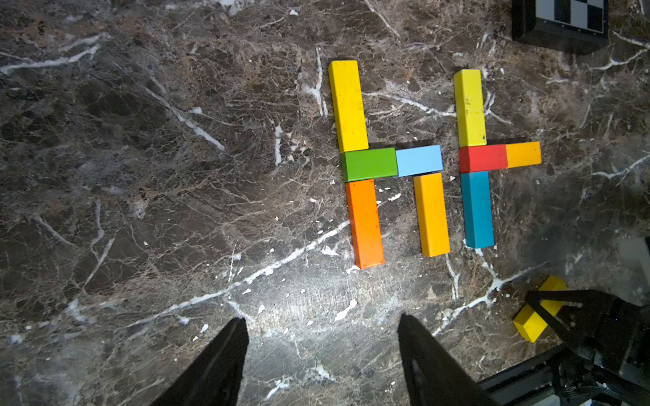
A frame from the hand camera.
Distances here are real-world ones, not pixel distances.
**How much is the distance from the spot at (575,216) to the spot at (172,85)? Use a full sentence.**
Taking depth into account, the spot at (575,216) and the spot at (172,85) are 55.8 centimeters apart.

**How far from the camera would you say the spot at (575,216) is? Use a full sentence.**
The z-distance from the camera to the spot at (575,216) is 34.5 centimeters.

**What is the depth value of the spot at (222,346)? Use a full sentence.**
The spot at (222,346) has a depth from the camera of 7.6 centimeters.

